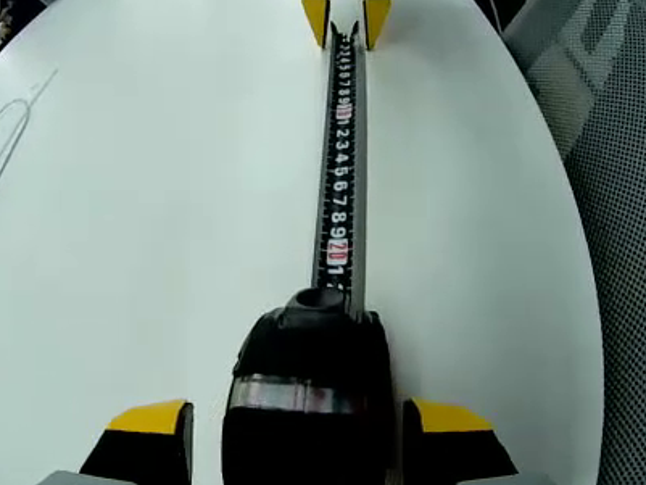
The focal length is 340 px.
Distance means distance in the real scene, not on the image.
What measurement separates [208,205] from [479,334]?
0.565 ft

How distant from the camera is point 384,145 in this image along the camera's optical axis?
213 millimetres

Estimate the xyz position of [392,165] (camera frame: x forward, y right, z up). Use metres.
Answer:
(0.206, 0.043, 0.048)

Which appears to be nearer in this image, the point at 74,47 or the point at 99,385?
the point at 99,385

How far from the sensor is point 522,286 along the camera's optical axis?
0.166m

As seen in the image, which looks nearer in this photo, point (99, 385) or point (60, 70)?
point (99, 385)

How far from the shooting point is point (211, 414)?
0.484 feet

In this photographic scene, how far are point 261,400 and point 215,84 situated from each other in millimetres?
266

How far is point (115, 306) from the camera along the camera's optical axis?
176 millimetres

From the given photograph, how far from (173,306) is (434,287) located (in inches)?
5.57

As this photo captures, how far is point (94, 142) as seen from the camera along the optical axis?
24.6 centimetres

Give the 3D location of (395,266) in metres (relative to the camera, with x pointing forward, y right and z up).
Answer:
(0.177, 0.038, -0.013)

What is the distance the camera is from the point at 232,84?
10.07 inches

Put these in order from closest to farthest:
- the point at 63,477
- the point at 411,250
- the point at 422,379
the point at 63,477 < the point at 422,379 < the point at 411,250

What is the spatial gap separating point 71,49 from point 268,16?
1.174 ft

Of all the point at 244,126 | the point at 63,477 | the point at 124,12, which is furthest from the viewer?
the point at 124,12

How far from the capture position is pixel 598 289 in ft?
0.581

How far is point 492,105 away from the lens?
0.227m

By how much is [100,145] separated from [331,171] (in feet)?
0.670

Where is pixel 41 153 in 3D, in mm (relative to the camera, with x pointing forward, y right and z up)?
(254, -290, 93)

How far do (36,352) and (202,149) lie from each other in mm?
190

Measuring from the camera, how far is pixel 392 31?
27.8 centimetres

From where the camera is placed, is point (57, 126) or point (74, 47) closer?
point (57, 126)
